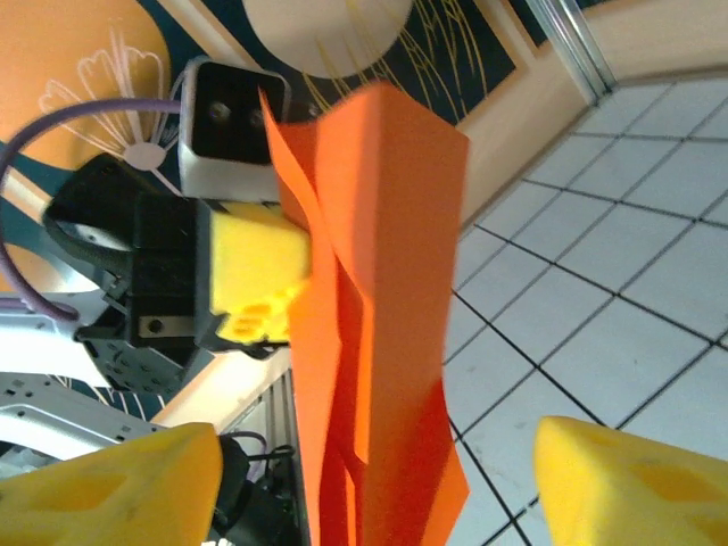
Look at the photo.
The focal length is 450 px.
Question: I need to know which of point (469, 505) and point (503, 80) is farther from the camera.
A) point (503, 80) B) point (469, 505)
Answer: A)

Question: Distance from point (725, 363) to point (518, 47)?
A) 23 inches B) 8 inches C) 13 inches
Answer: A)

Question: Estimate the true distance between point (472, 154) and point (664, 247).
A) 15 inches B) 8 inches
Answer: A)

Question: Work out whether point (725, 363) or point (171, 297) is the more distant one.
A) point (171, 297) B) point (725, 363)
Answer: B)

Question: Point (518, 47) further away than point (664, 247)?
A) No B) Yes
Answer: B)

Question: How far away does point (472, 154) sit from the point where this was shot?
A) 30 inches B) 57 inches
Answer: A)

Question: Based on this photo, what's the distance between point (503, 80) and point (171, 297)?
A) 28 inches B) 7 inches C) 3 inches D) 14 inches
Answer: A)

